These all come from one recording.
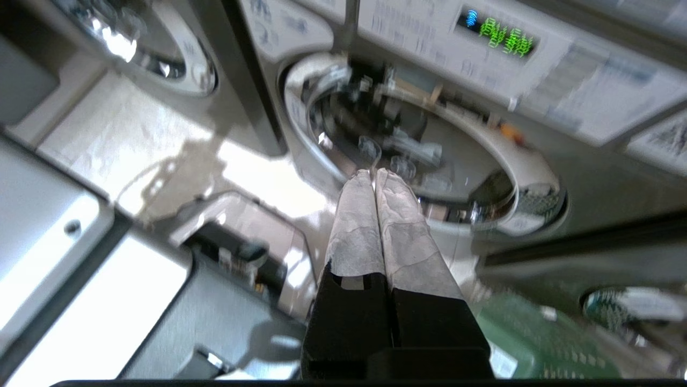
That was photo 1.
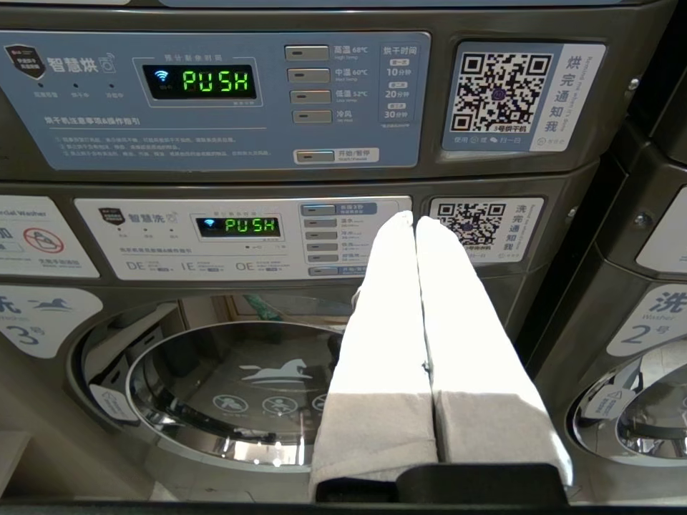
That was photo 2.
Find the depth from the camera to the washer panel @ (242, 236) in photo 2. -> 16.8 in
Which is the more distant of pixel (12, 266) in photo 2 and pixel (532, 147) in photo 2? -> pixel (12, 266) in photo 2
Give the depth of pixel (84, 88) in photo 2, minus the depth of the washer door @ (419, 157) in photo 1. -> -12.1 in
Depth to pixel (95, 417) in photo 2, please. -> 30.4 in
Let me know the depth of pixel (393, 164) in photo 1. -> 27.5 in
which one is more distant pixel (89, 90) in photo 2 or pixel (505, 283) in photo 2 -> pixel (505, 283) in photo 2
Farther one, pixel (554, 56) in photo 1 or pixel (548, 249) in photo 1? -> pixel (548, 249) in photo 1
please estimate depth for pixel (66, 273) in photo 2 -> 19.0 in
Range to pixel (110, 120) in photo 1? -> 51.5 in
